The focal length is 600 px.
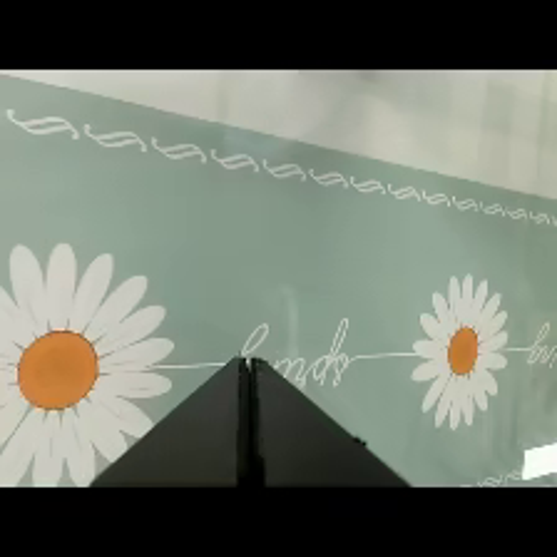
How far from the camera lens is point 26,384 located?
0.28 metres

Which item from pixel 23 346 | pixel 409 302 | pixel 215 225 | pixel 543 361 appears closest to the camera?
pixel 23 346

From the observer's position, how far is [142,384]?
308 millimetres

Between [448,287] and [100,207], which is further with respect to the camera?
[448,287]

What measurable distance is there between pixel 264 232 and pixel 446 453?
0.24 meters

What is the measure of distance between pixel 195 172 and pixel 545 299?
1.204 feet

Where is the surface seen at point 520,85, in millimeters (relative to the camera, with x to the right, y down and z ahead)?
(211, -164, 482)

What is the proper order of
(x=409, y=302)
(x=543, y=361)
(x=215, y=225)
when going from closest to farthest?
(x=215, y=225) < (x=409, y=302) < (x=543, y=361)

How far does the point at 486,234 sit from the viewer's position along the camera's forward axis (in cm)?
47.4

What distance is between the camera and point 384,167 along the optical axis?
402 mm

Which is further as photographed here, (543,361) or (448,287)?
(543,361)

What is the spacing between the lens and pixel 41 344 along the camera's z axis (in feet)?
0.91

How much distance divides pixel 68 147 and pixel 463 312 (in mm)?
322

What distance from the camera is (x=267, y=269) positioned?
35.1cm

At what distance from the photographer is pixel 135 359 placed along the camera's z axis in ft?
1.00

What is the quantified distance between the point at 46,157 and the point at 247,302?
134mm

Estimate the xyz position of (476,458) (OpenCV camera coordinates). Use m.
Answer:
(0.177, 0.139, 0.487)

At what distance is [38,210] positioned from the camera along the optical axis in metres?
0.27

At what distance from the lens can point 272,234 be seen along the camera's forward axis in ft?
1.15

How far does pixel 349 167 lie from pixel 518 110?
0.635 feet

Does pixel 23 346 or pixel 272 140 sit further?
pixel 272 140

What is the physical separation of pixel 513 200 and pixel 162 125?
31.9cm

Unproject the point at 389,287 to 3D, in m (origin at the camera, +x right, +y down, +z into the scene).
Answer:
(0.090, -0.001, 0.414)
